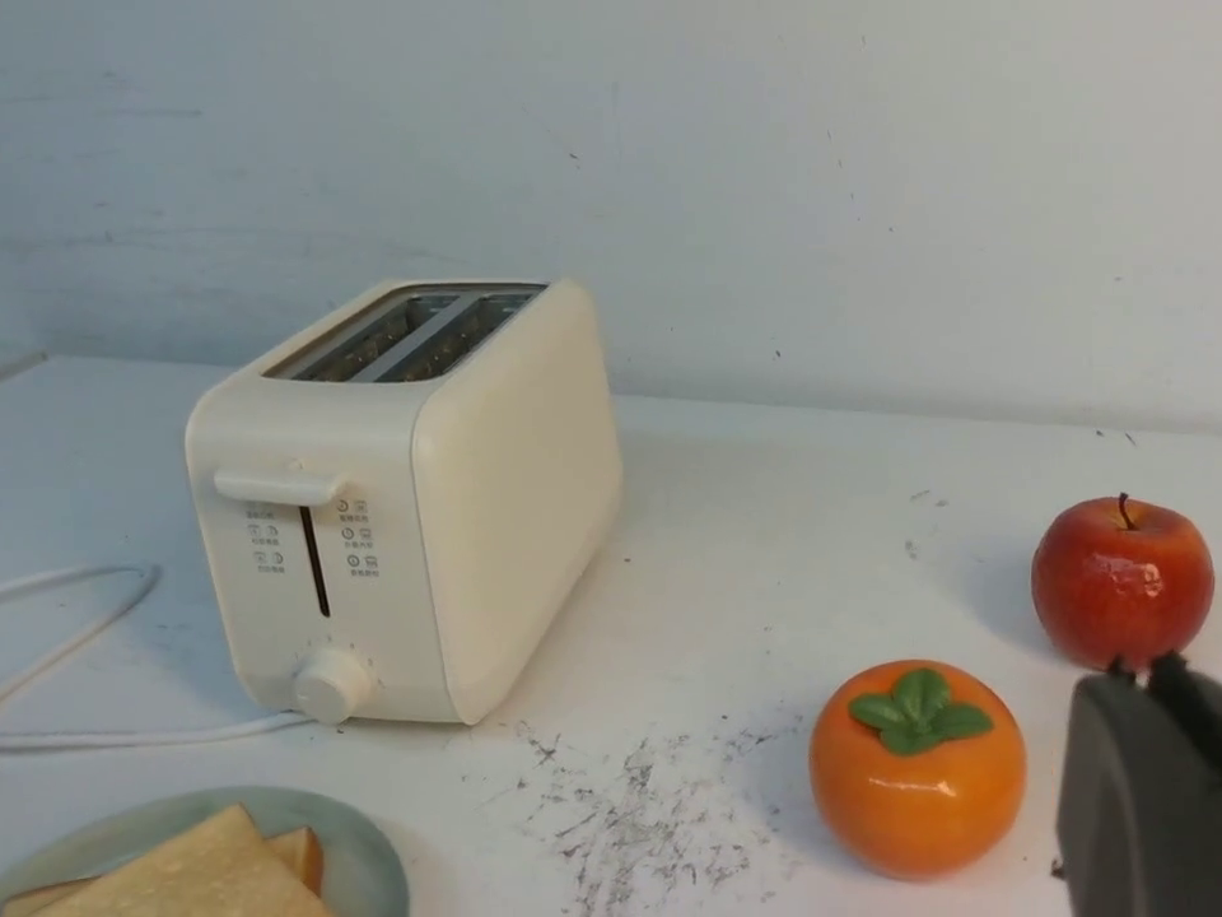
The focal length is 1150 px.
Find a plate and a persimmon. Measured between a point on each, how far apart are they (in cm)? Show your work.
Plate: at (130, 825), depth ~ 50.4 cm
Persimmon: at (915, 734), depth ~ 43.5 cm
Difference in the image plane ~ 33.2 cm
Depth difference = 50.4 - 43.5 = 6.9 cm
Distance = sqrt(difference in the image plane**2 + depth difference**2) = sqrt(33.2**2 + 6.9**2) = 33.9 cm
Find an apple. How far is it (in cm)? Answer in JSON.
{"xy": [1119, 558], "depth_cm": 51.4}
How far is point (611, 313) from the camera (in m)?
0.904
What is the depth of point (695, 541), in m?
0.705
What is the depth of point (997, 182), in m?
0.751
